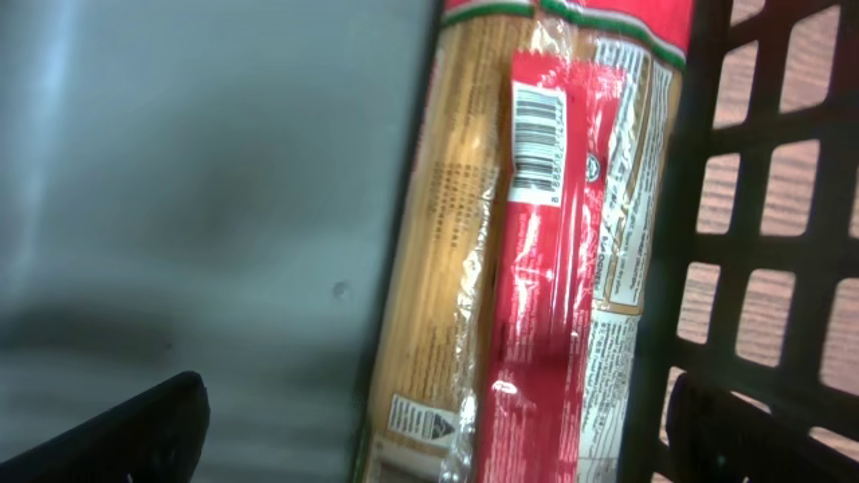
Scanning sideways across the image, starting from which edge, left or right, would the red packet at column 565, row 91 turn up later?
Left
Would the centre of the photo get closer to the red packet at column 565, row 91 if the red packet at column 565, row 91 were nudged slightly leftward?
Yes
